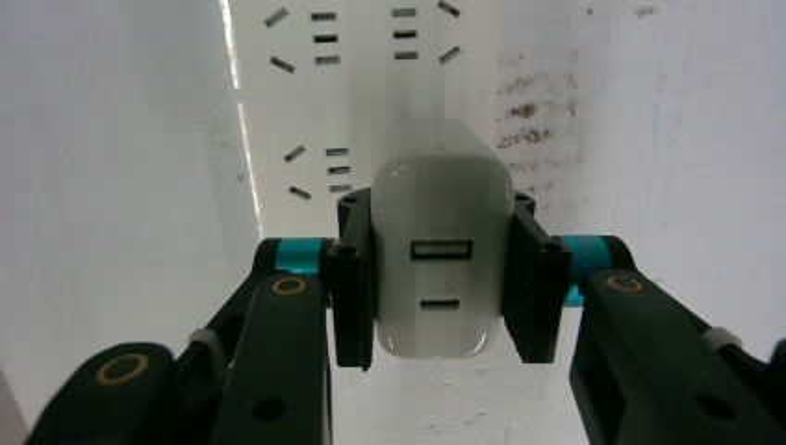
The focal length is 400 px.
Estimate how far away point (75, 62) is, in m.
0.15
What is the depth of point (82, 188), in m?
0.16
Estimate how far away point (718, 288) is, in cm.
20.7
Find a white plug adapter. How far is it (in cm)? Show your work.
Position in the image: (443, 193)
Endpoints: (375, 238), (507, 238)
Size in pixels = 507 - 375 = 132 px
Real size ≈ 3.1 cm
Depth = focal length · real size / size in pixels = 400 · 3.1 / 132 = 9.4 cm
